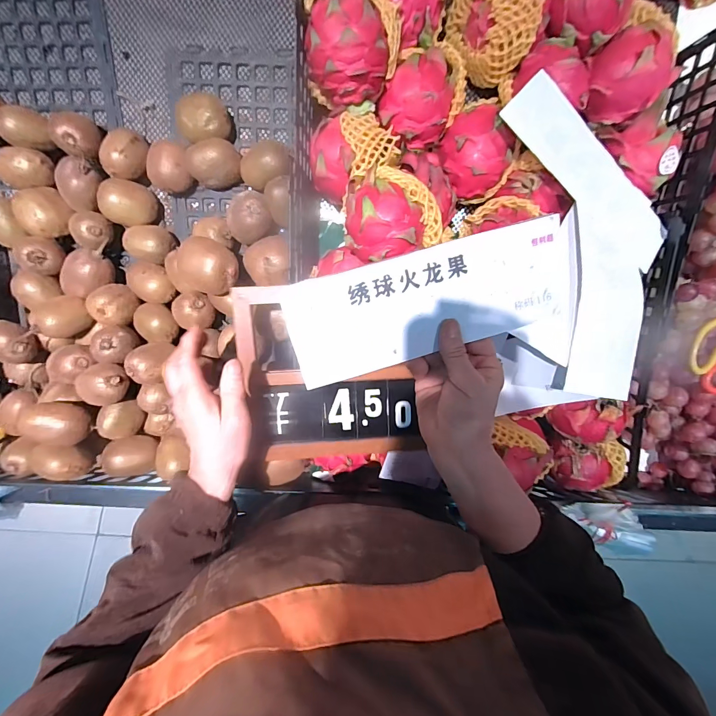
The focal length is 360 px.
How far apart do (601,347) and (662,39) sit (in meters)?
0.347

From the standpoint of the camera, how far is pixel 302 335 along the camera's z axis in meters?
0.306

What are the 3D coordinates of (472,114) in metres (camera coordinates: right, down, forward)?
(0.138, -0.293, 0.433)

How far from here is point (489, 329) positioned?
0.326 m

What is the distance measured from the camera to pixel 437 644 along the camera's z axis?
0.703ft

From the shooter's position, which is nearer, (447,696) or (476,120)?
(447,696)

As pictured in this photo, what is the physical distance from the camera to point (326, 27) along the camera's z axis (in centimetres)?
36.5

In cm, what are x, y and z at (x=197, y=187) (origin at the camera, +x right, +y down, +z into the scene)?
(-22.7, -24.1, 50.7)

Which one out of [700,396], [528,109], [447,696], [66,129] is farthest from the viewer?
[700,396]

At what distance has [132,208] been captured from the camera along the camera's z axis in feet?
1.577

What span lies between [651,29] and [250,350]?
0.577 metres

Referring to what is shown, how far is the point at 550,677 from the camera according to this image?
0.201 meters

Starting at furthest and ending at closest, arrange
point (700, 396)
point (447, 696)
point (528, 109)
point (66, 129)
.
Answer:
point (700, 396) → point (66, 129) → point (528, 109) → point (447, 696)

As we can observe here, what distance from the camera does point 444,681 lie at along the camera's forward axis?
0.194m

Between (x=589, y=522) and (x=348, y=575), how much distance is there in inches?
18.78

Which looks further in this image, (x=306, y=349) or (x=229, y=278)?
(x=229, y=278)

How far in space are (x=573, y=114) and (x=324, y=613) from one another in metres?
0.545

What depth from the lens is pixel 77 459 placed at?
47.3 cm

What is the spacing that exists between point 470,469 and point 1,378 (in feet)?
2.147

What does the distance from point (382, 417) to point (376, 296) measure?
19.4 centimetres

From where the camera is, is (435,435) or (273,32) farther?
(273,32)

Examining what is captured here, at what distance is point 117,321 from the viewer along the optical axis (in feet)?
1.594

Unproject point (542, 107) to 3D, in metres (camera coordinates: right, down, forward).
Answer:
(0.206, -0.280, 0.401)
